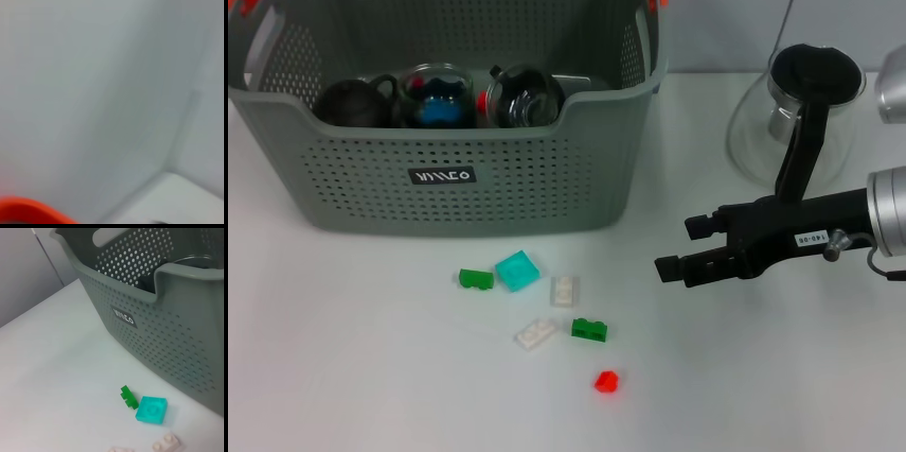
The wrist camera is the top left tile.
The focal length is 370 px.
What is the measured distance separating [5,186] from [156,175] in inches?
20.69

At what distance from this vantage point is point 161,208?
752mm

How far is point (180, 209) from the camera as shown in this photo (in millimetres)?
770

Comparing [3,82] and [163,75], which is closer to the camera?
[3,82]

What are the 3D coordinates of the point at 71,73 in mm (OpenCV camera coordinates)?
(-45, -43, 407)

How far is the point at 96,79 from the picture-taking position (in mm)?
458

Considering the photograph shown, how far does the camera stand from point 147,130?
69.8cm

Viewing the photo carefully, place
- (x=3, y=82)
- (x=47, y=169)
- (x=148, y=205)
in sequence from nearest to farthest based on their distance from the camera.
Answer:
(x=3, y=82), (x=47, y=169), (x=148, y=205)

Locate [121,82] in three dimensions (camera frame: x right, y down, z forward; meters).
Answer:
(0.014, -0.043, 0.526)

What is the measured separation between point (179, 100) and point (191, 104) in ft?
0.183

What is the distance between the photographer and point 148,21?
0.521 meters

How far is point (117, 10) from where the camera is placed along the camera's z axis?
0.437 m

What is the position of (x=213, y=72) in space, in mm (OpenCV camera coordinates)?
(216, -84, 803)

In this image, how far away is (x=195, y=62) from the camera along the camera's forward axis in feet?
2.570

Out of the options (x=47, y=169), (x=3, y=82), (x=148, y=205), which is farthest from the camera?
(x=148, y=205)

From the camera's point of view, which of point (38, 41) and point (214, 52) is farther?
point (214, 52)

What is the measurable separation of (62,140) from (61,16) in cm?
15.9

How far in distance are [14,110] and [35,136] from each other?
0.057 metres

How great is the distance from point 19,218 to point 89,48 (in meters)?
0.199

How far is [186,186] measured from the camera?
0.855 meters

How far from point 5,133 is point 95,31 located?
0.154m

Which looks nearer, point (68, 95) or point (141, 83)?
point (68, 95)

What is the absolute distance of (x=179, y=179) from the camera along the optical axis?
34.49 inches
